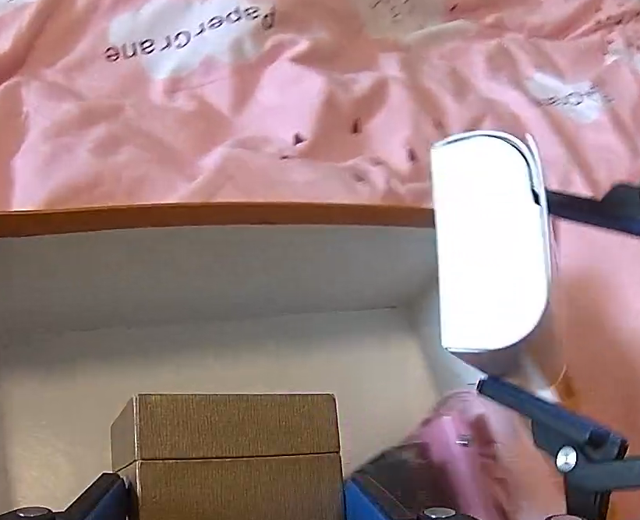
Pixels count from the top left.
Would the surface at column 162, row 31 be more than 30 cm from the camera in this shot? Yep.
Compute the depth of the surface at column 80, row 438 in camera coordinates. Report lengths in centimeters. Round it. 29 cm.
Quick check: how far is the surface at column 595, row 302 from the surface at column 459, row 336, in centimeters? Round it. 34 cm.
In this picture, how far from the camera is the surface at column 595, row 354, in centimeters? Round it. 41 cm.
